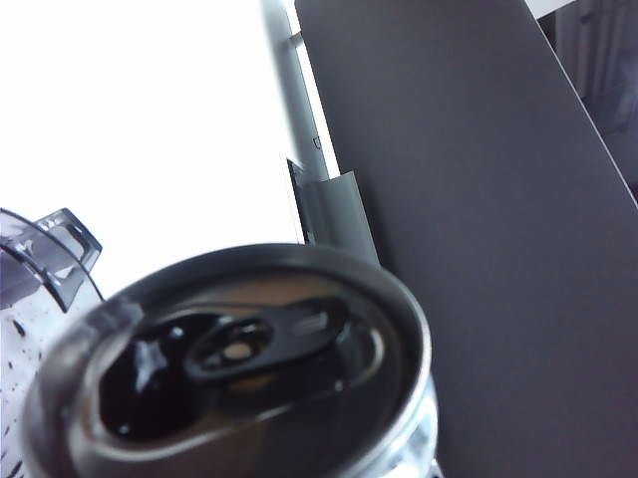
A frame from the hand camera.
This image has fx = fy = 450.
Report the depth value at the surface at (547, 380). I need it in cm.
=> 47.4 cm.
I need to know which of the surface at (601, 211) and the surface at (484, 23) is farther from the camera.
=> The surface at (484, 23).
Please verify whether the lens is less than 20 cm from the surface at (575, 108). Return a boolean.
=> False
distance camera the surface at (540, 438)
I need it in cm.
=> 46.5 cm.
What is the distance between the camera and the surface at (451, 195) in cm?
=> 57.5 cm.
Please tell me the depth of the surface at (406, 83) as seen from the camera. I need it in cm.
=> 64.8 cm.
